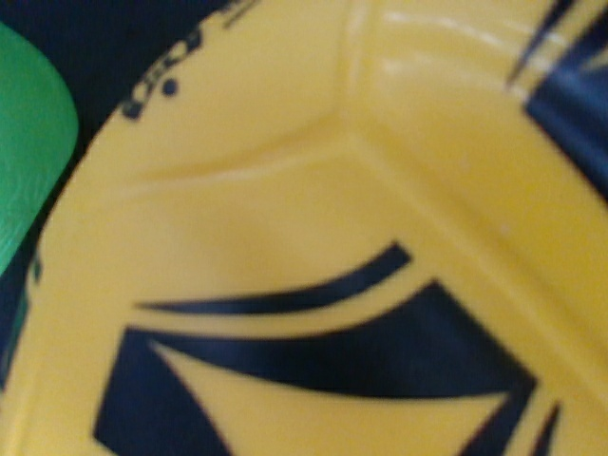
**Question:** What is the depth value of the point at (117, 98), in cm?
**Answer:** 23.5cm

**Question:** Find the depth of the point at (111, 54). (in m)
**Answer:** 0.236m

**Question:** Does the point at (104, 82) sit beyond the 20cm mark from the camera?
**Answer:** yep

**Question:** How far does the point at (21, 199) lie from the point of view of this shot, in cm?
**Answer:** 21.1cm

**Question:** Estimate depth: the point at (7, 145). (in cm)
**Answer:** 19.9cm

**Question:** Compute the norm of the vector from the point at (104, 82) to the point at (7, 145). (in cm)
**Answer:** 5.2cm

